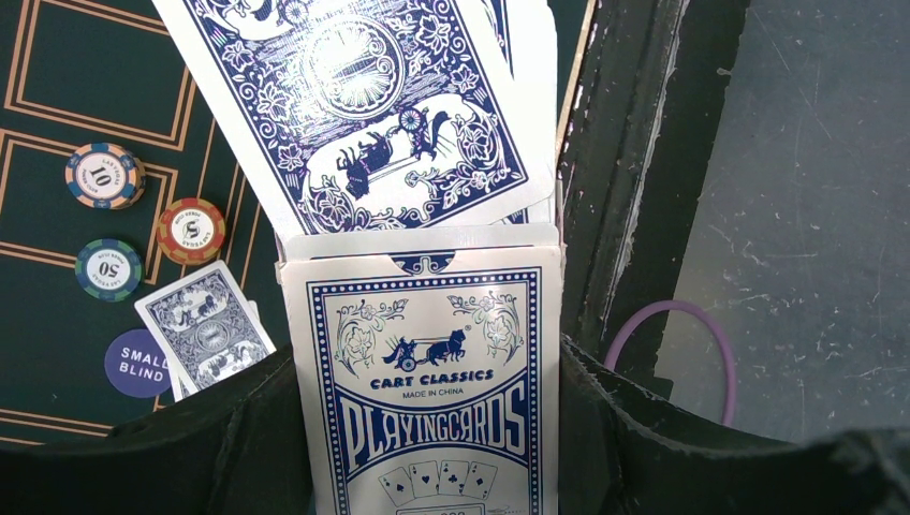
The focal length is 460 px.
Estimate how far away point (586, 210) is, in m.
0.34
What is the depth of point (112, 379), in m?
0.31
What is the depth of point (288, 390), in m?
0.10
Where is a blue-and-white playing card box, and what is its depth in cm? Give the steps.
Position in the image: (425, 315)
Edge pixels: (297, 369), (557, 369)
Apparent size = 557 − 297 = 260 px
True size ≈ 6.2 cm
Distance from the camera = focal length × true size ÷ apparent size = 460 × 6.2 ÷ 260 = 11.0 cm
